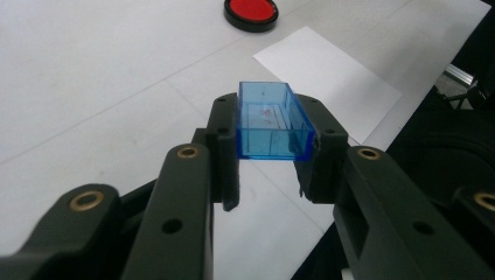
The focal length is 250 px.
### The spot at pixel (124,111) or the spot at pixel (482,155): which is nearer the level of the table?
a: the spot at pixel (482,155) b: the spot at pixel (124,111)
b

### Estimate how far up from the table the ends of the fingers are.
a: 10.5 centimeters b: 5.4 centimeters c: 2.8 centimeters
a

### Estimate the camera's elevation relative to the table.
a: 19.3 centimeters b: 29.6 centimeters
a

